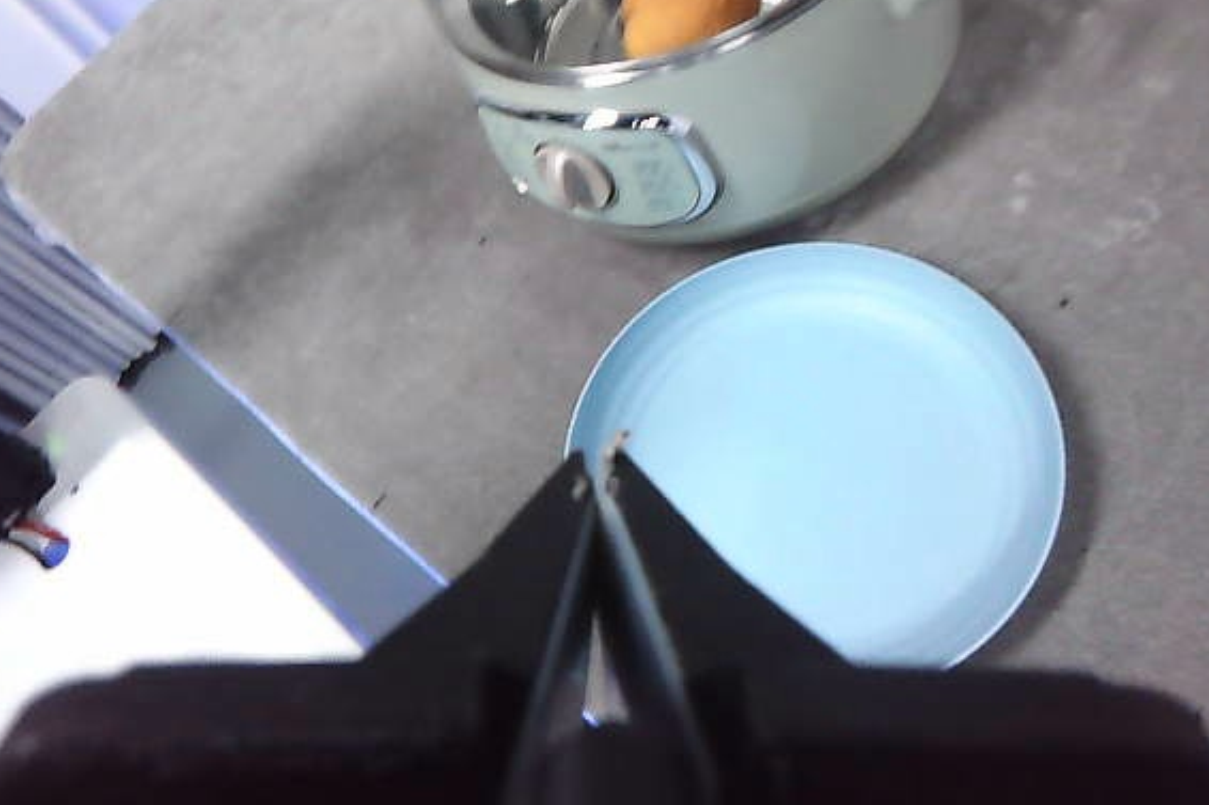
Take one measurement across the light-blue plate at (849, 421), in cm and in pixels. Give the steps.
Real size ≈ 19.3 cm
Opposite edges: (668, 290), (1037, 571)
Size in the image = sqrt((1037 - 668)^2 + (571 - 290)^2) = 464 px
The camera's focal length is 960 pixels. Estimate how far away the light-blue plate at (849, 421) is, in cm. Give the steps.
Depth = focal length * real size / size in the image = 960 * 19.3 / 464 = 39.9 cm
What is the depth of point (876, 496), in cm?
39.3
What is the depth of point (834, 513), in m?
0.395
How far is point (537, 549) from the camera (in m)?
0.100
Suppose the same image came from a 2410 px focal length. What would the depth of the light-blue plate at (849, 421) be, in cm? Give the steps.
Depth = focal length * real size / size in the image = 2410 * 19.3 / 464 = 100.2 cm
